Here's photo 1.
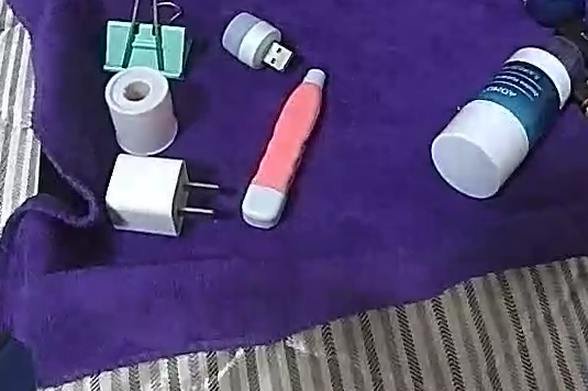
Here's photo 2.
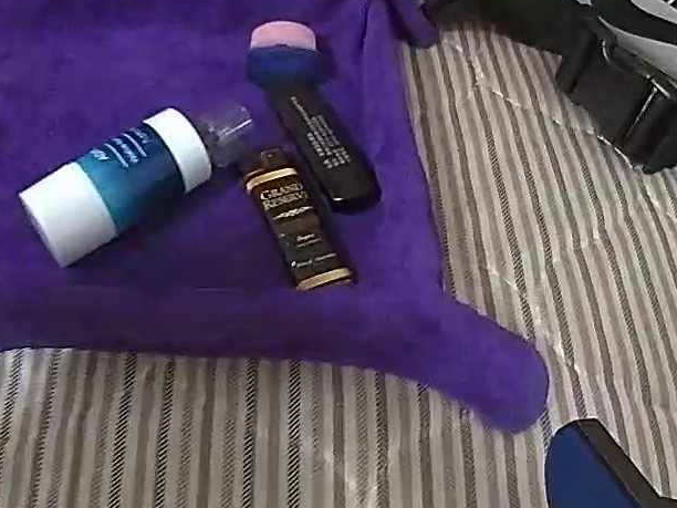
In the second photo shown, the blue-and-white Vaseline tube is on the left.
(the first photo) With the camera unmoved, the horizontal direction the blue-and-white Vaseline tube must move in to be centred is left.
